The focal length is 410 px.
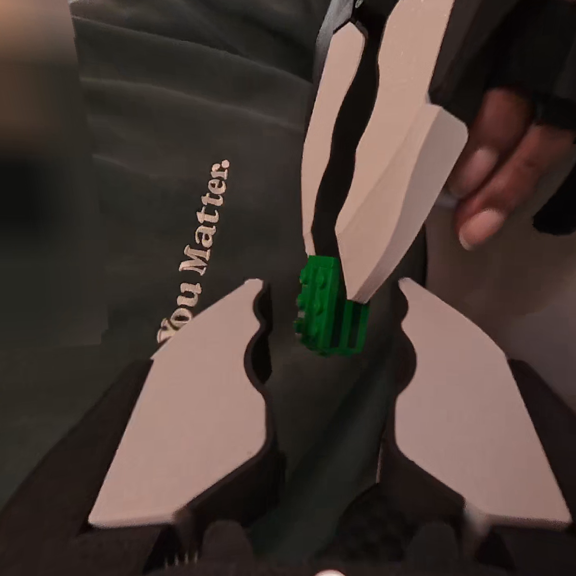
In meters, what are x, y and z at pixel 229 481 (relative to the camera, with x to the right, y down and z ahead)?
(-0.009, 0.032, 0.067)

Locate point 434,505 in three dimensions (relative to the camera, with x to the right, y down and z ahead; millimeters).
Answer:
(24, 36, 64)

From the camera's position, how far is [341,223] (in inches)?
4.63

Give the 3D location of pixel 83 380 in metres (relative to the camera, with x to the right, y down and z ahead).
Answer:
(-0.117, 0.054, 0.249)

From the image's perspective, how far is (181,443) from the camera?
7.4cm

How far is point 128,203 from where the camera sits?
0.912ft

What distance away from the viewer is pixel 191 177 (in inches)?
11.47

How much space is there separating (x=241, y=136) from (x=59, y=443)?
0.269 meters

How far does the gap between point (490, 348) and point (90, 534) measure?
0.278ft

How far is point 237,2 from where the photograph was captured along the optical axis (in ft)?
1.176

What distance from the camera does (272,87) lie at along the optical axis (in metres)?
0.345

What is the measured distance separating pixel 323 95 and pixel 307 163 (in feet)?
0.083

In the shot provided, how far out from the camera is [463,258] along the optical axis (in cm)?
26.2

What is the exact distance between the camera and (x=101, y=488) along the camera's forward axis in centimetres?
6.8

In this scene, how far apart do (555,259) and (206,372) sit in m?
0.188

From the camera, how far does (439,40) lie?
97 mm
